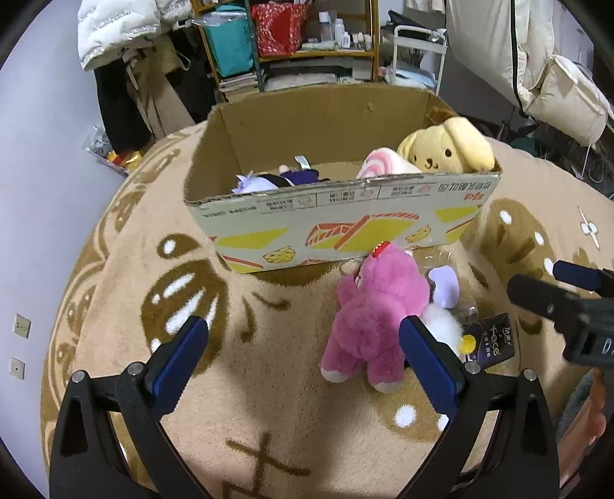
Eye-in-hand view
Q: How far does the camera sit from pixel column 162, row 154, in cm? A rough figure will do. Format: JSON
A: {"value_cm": 40}
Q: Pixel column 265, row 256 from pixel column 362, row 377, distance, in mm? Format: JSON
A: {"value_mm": 132}
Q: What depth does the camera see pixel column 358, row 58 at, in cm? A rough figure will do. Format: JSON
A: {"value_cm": 73}
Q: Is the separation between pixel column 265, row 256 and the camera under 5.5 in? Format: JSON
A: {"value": false}
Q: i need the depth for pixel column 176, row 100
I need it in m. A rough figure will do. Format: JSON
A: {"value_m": 0.76}
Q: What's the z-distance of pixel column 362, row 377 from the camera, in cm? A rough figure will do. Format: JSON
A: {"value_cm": 17}
